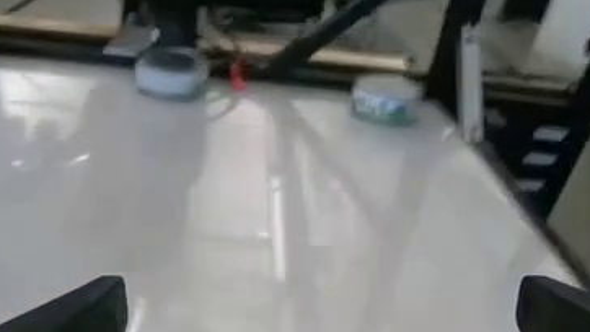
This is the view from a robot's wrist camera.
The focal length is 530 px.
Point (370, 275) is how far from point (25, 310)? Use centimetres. 23.5 cm.
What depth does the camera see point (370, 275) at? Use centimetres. 39.0 cm.
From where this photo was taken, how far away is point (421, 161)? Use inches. 22.3 in.
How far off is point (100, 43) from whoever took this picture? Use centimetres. 71.0 cm.
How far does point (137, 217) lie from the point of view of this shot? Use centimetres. 40.8 cm.
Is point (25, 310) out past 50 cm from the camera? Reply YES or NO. NO.
